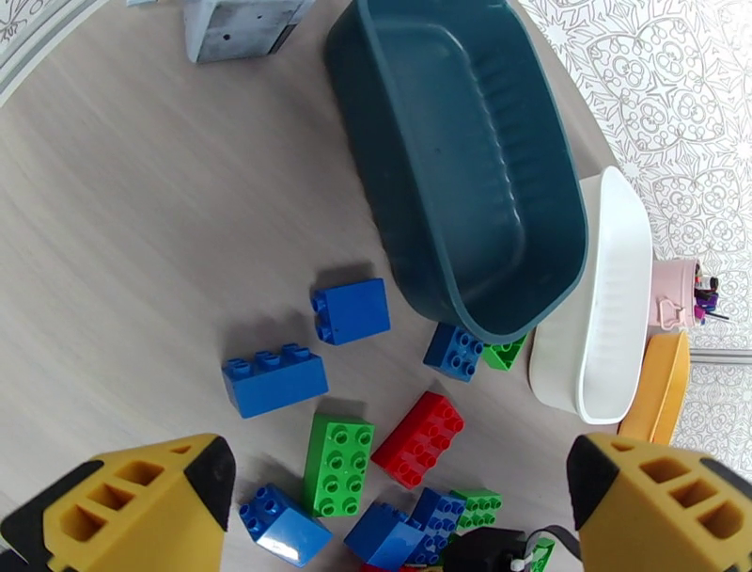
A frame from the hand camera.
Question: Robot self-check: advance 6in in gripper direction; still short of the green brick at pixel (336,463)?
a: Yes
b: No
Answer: b

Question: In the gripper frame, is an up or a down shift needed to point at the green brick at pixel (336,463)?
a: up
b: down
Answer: b

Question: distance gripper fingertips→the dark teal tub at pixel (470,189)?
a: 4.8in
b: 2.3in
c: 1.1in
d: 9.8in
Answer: d

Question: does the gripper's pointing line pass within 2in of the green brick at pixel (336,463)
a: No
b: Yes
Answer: a

